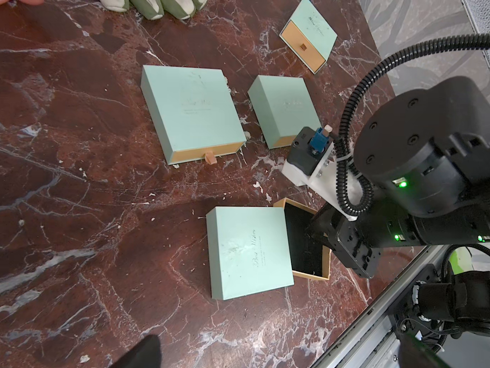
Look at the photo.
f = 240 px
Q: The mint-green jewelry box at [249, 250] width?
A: 0.095 metres
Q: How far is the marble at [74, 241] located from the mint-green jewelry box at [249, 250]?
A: 0.162 metres
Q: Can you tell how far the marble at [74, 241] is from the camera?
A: 0.215 metres
